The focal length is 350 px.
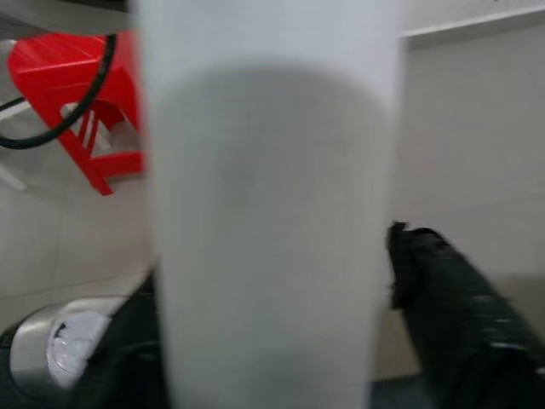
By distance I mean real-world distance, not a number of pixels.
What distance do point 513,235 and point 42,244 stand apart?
1.201 meters

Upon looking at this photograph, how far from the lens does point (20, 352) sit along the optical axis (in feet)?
0.884

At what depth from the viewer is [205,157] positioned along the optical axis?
0.189 feet

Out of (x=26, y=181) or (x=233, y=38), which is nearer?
(x=233, y=38)

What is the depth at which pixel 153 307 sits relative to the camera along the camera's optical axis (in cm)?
6.8

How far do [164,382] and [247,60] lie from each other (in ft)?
0.188

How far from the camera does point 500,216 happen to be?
839mm

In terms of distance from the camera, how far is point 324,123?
0.055m

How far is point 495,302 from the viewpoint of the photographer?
6.6 cm

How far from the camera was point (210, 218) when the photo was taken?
0.061 meters

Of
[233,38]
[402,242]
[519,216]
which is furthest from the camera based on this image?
[519,216]

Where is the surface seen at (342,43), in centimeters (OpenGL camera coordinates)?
(1.1, 2.4, -5.3)

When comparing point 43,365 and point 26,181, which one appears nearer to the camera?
point 43,365

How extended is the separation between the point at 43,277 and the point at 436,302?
3.401ft

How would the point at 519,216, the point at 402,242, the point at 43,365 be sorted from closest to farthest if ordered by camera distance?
1. the point at 402,242
2. the point at 43,365
3. the point at 519,216

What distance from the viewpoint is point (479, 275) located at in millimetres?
73

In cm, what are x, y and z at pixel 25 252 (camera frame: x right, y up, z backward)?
(-65.7, -13.4, -92.2)

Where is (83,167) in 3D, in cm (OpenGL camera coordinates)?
(-49.6, 9.1, -90.9)

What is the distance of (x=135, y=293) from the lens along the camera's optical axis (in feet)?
0.233

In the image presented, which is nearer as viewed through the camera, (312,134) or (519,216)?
(312,134)

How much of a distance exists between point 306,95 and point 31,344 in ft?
1.038

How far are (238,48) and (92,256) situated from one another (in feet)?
3.217

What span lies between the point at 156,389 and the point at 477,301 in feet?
0.204
